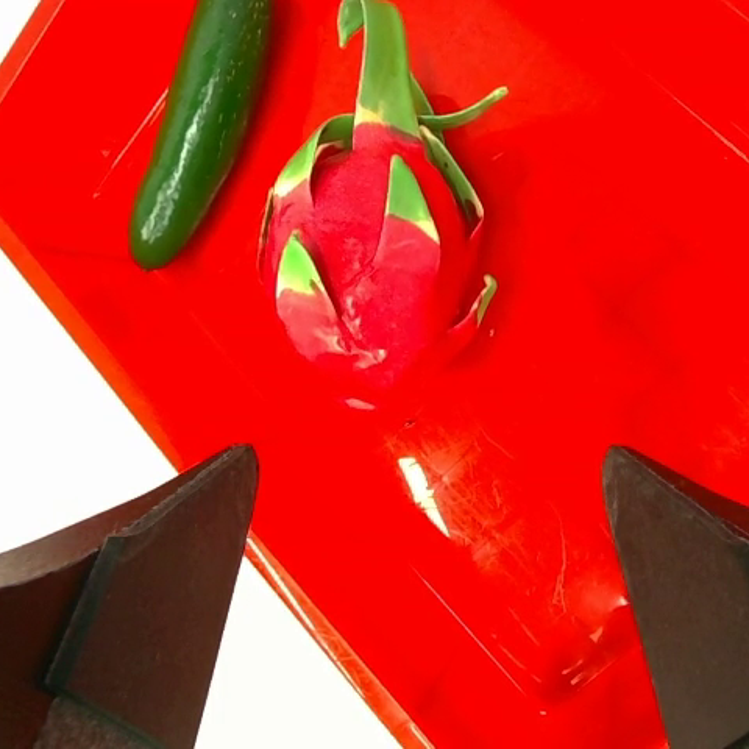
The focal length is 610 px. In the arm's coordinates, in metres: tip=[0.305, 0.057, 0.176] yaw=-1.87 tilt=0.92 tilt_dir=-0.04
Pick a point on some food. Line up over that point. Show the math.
Food: at (217, 77)
Spot straight below the gripper: (533, 423)
Offset right in the image ≈ -0.149 m
Offset up in the image ≈ 0.176 m
Image right, in the arm's axes = (cos(yaw), sin(yaw)) = (cos(-1.87), sin(-1.87)) = (-0.295, -0.956)
Image up, in the arm's axes = (-sin(yaw), cos(yaw)) = (0.956, -0.295)
Move = offset right × image right + offset up × image up = -0.149 × (-0.295, -0.956) + 0.176 × (0.956, -0.295) = (0.212, 0.091) m
New position = tip + move = (0.305, 0.057) + (0.212, 0.091) = (0.517, 0.148) m
Length of the move = √(0.212² + 0.091²) = 0.231 m
Already lined up (within 0.02 m)? 0.231 ≥ 0.02, so no
